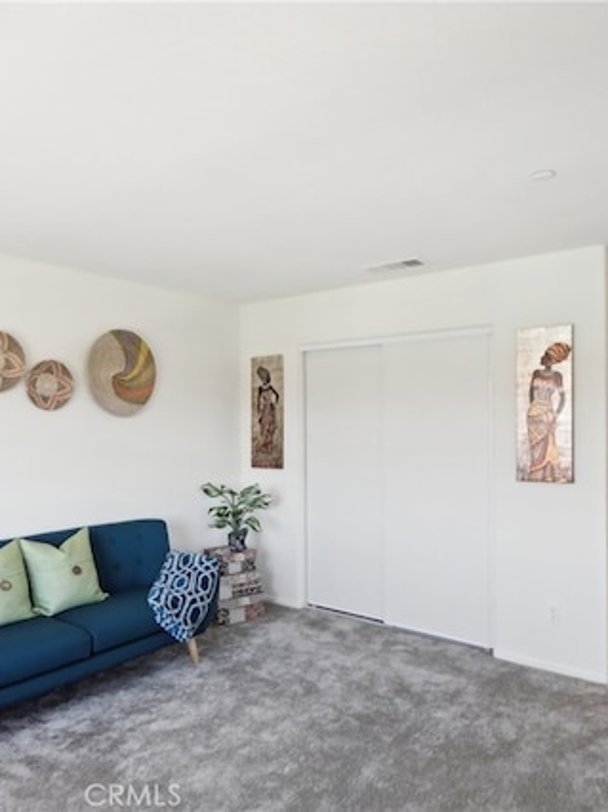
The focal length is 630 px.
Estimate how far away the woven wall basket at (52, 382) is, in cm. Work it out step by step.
Opposite edges: (49, 359), (49, 411)
True size ≈ 31.4 cm
Size in the image = 411 − 359 = 52 px
Depth = focal length × true size ÷ size in the image = 630 × 31.4 ÷ 52 = 380.4 cm
